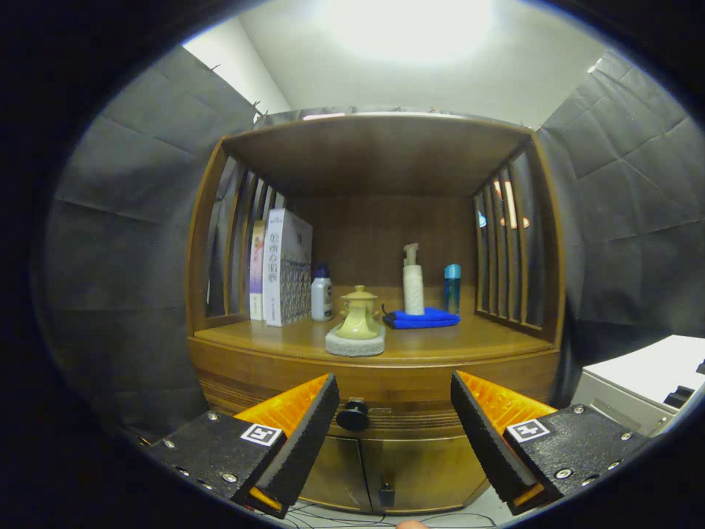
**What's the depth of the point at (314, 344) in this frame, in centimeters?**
32.2

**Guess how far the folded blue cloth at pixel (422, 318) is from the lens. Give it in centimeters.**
42.7

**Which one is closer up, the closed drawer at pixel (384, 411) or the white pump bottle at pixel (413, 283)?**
closed drawer

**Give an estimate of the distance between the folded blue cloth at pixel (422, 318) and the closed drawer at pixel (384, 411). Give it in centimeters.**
22.7

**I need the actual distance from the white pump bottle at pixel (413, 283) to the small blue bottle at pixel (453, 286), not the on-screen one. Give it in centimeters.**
9.2

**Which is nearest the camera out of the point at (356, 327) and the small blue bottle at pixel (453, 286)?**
point at (356, 327)

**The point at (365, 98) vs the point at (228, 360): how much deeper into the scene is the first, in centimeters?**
154.7

